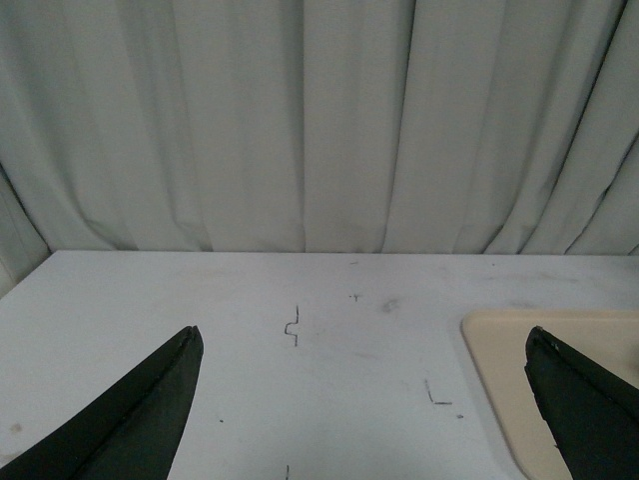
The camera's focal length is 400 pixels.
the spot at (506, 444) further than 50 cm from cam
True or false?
False.

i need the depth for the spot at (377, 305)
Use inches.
20.3 in.

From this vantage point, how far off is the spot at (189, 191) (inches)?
21.9 in.

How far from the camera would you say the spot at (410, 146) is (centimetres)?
50.1 cm.

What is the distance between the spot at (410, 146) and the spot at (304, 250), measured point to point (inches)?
8.9 in.

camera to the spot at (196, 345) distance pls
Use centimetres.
9.8 cm.

